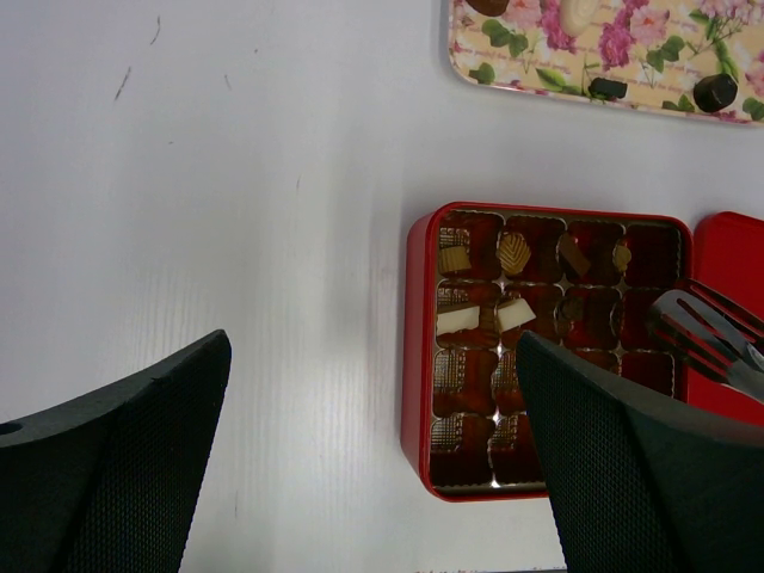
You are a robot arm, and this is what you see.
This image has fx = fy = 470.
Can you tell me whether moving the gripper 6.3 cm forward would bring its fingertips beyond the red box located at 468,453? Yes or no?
yes

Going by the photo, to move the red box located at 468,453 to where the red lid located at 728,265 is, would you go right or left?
right

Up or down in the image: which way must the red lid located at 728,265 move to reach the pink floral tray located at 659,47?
up

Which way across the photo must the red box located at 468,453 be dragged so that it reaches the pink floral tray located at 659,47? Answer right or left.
right

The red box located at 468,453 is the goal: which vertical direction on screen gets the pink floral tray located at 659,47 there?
down

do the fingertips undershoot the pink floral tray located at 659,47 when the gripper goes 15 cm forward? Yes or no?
yes

